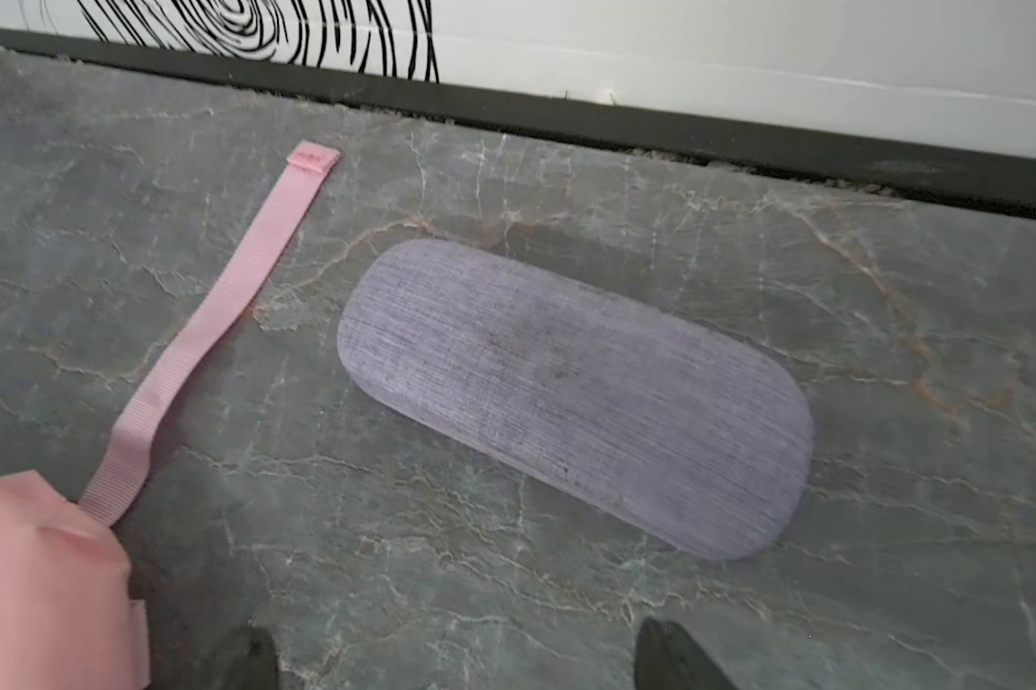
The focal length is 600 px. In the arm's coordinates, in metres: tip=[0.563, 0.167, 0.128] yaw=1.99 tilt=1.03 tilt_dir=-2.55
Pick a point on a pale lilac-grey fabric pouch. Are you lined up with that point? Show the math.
Pale lilac-grey fabric pouch: at (623, 403)
Going straight down, the gripper lands at: (546, 669)
Offset right in the picture ≈ 0.035 m
Offset up in the picture ≈ 0.063 m
Picture right, in the arm's axes = (cos(yaw), sin(yaw)) = (cos(1.99), sin(1.99)) = (-0.407, 0.913)
Picture up, in the arm's axes = (-sin(yaw), cos(yaw)) = (-0.913, -0.407)
Move = offset right × picture right + offset up × picture up = 0.035 × (-0.407, 0.913) + 0.063 × (-0.913, -0.407) = (-0.072, 0.006) m
Target = tip + move = (0.563, 0.167) + (-0.072, 0.006) = (0.491, 0.173) m
Distance to move = √((-0.072)² + 0.006²) = 0.072 m
Lined up (within 0.02 m)? 0.072 ≥ 0.02, so no
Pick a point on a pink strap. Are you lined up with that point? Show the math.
Pink strap: at (120, 478)
Going straight down, the gripper lands at: (546, 669)
Offset right in the picture ≈ -0.178 m
Offset up in the picture ≈ 0.070 m
Picture right, in the arm's axes = (cos(yaw), sin(yaw)) = (cos(1.99), sin(1.99)) = (-0.407, 0.913)
Picture up, in the arm's axes = (-sin(yaw), cos(yaw)) = (-0.913, -0.407)
Move = offset right × picture right + offset up × picture up = -0.178 × (-0.407, 0.913) + 0.070 × (-0.913, -0.407) = (0.009, -0.191) m
Target = tip + move = (0.563, 0.167) + (0.009, -0.191) = (0.572, -0.024) m
Distance to move = √(0.009² + (-0.191)²) = 0.191 m
Lined up (within 0.02 m)? 0.191 ≥ 0.02, so no
